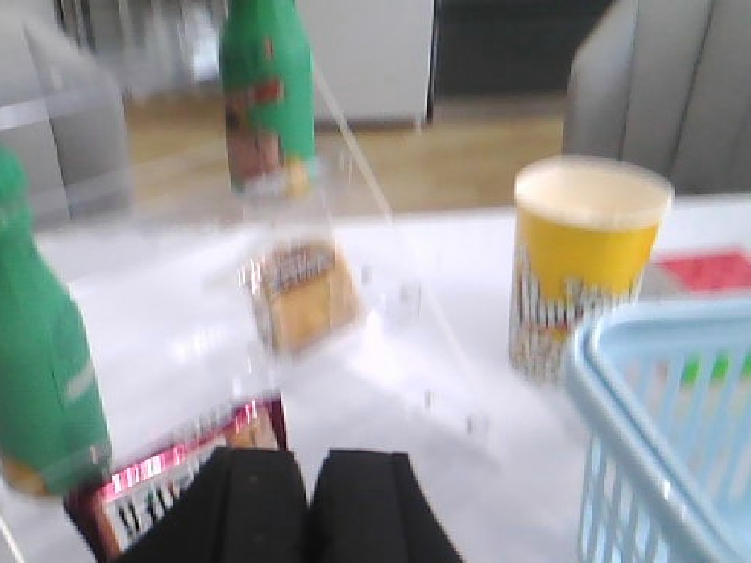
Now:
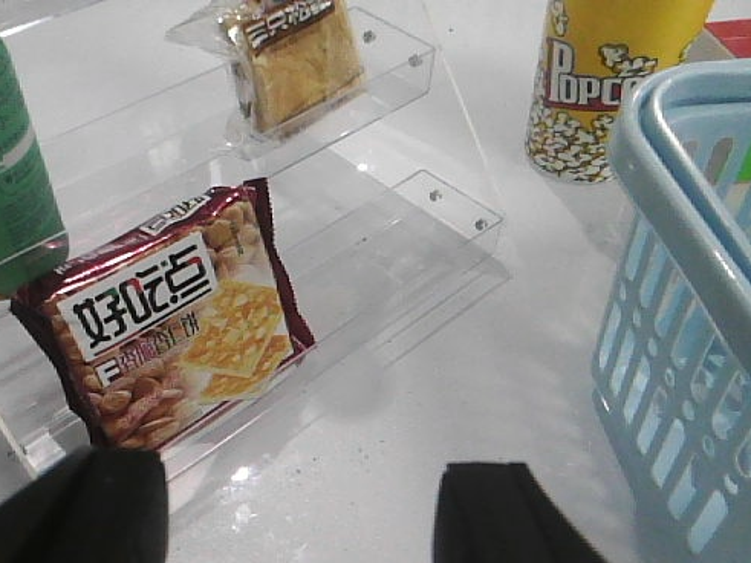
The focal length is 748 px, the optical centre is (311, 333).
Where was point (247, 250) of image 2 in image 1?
hidden
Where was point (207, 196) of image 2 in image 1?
[229, 405]
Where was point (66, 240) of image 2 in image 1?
[112, 449]
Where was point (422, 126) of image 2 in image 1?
[417, 337]
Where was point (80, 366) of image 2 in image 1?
hidden
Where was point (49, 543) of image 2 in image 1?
on the gripper
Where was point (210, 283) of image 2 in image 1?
hidden
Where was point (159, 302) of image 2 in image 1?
hidden
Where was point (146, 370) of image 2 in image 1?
hidden
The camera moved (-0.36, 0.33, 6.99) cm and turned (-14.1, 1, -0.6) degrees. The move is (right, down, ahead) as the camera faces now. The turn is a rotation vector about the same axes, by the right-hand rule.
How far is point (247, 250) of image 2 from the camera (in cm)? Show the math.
In image 1: hidden, so can't triangulate
Estimated depth: about 39.9 cm
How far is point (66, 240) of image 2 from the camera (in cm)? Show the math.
In image 1: (112, 449)
Lens distortion: small
With the camera's turn undone = (112, 449) rotated by (14.1, -1, 0.6) degrees = (99, 262)
Parallax in x = 99 - 66 = 33 px
Pixels from centre = 99 - 311 = -212 px
Depth = (focal length * move right - pixels from centre * move ahead) / parallax = (748 * (-0.36) - (-212) * 6.99) / 33 = (-269.28 - (-1481.88)) / 33 = 1212.6 / 33 = 36.7 cm
